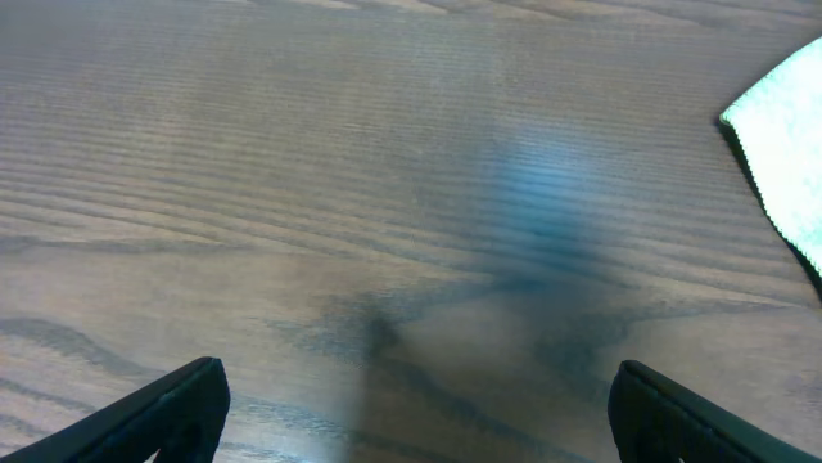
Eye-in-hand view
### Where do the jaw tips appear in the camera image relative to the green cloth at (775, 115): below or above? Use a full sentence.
In the camera image, the jaw tips are below the green cloth at (775, 115).

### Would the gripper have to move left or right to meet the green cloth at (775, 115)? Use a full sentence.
To bring the tool in line with the green cloth at (775, 115), nudge it right.

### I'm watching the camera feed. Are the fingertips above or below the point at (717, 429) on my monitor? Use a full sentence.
The fingertips appear above the point at (717, 429) in the camera image.

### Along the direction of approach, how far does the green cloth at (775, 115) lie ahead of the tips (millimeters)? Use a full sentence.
In the pointing direction, the distance still to close between the jaws and the green cloth at (775, 115) is 158 millimeters.

